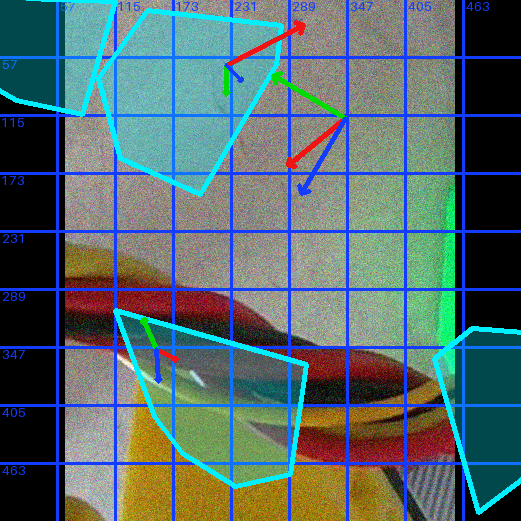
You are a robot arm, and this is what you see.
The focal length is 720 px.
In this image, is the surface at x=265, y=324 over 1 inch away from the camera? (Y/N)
Y
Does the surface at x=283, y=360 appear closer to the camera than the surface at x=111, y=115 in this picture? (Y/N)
Y
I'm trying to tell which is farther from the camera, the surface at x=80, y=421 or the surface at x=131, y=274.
the surface at x=80, y=421
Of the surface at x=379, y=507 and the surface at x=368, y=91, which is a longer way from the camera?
the surface at x=368, y=91
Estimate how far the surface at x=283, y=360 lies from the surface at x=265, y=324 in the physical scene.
approx. 0.2 inches
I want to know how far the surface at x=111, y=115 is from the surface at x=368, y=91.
approx. 5.3 inches
